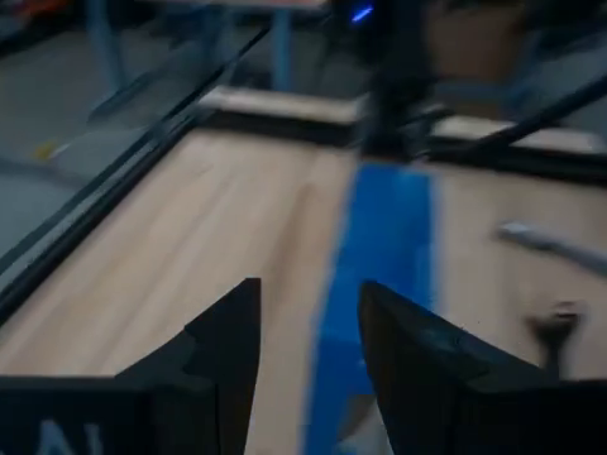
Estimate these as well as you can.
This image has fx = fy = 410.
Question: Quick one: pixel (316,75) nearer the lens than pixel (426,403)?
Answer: no

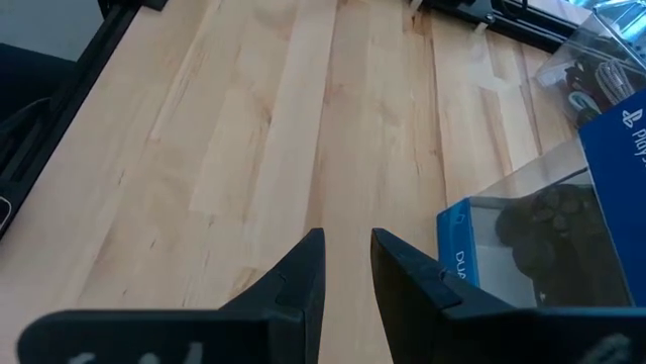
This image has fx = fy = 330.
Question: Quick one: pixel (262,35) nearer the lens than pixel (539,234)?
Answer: no

